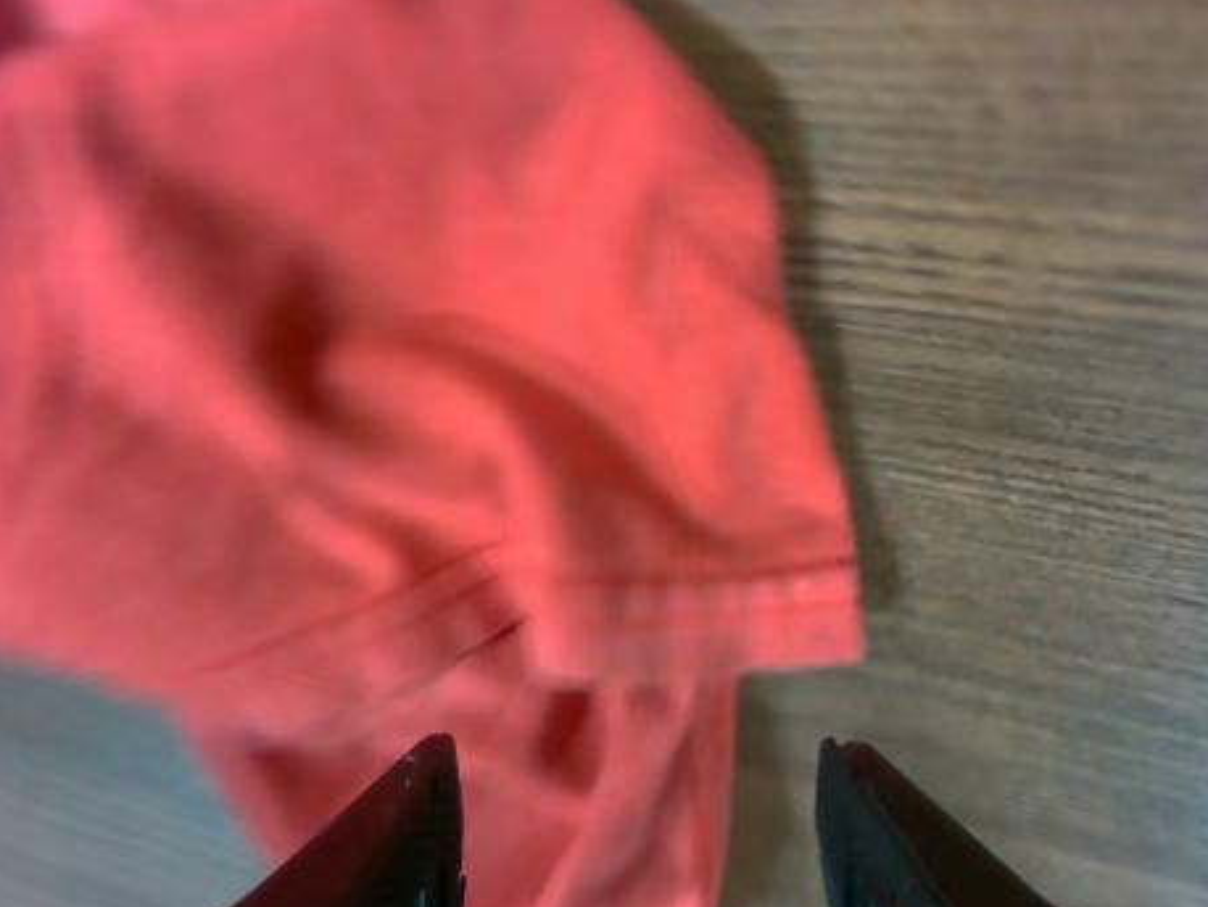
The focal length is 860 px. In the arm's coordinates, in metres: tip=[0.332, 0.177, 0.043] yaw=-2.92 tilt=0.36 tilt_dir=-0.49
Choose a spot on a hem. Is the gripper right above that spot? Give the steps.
Hem: pixel (694, 613)
Spot straight below the gripper: (725, 652)
Gap right in the picture: about -0.004 m
Gap up in the picture: about 0.005 m
Picture right, in the arm's axes = (cos(yaw), sin(yaw)) = (cos(-2.92), sin(-2.92)) = (-0.976, -0.220)
Picture up, in the arm's axes = (-sin(yaw), cos(yaw)) = (0.220, -0.976)
Move = gap right * picture right + gap up * picture up = -0.004 * (-0.976, -0.220) + 0.005 * (0.220, -0.976) = (0.005, -0.004) m
New position = tip + move = (0.332, 0.177) + (0.005, -0.004) = (0.337, 0.173) m
Length of the move = sqrt(0.005^2 + (-0.004)^2) = 0.006 m
Lined up (within 0.02 m)? 0.006 < 0.02, so yes
